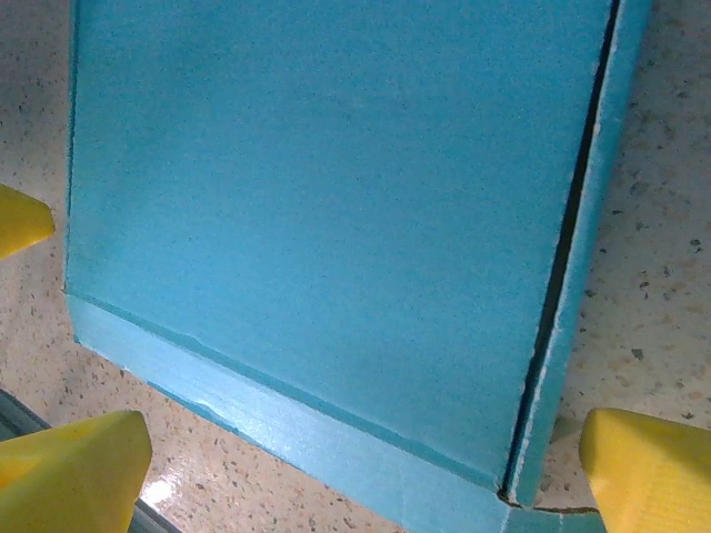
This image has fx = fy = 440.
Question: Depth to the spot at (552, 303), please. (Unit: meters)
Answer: 0.088 meters.

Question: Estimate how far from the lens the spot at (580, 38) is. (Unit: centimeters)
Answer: 8.2 centimeters.

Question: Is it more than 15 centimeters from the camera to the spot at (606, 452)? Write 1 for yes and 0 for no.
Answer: 0

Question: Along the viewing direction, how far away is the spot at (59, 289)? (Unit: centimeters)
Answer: 25.2 centimeters.

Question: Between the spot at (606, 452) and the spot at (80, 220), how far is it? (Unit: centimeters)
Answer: 19.8 centimeters.

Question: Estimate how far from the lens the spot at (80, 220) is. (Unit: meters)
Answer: 0.180 meters.

